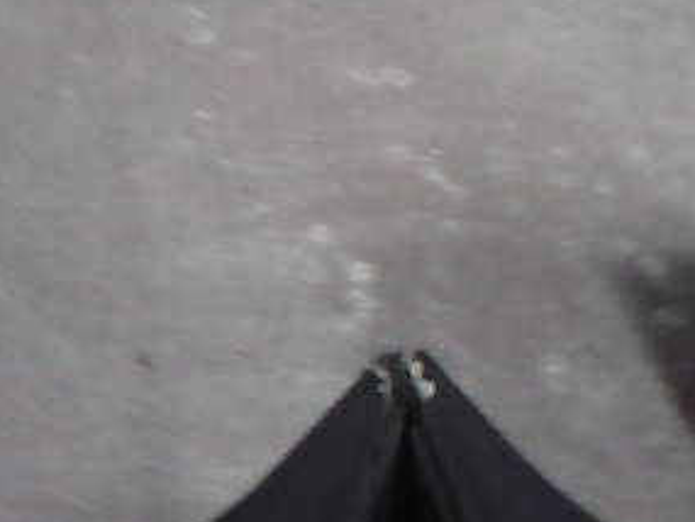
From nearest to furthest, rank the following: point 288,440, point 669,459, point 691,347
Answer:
point 288,440, point 669,459, point 691,347

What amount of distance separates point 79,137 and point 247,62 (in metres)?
0.10

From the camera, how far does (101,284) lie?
327mm

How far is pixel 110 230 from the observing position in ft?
1.14

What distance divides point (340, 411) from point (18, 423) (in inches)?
7.24

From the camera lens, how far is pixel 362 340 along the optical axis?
1.105 ft

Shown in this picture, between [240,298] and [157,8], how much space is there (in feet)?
0.63

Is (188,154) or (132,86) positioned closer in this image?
(188,154)

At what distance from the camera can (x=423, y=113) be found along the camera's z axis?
0.47 meters

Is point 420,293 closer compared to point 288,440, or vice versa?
point 288,440

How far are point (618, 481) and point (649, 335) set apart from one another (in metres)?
0.08

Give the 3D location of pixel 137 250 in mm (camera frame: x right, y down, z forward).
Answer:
(-64, -4, 344)

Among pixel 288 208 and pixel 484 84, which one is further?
pixel 484 84

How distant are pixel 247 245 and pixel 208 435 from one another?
84 mm

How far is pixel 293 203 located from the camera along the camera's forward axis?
1.265 ft

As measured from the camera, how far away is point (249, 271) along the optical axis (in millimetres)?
349

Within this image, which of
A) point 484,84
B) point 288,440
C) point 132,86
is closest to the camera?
point 288,440

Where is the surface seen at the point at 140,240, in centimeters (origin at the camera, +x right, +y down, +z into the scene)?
(-6.4, -0.7, 34.7)

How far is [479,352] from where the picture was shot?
1.133ft

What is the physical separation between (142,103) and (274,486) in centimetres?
33.0

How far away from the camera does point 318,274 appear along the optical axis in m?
0.36

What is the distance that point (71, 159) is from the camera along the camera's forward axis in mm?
372

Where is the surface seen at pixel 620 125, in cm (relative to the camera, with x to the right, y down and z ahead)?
(12.9, -6.4, 51.4)
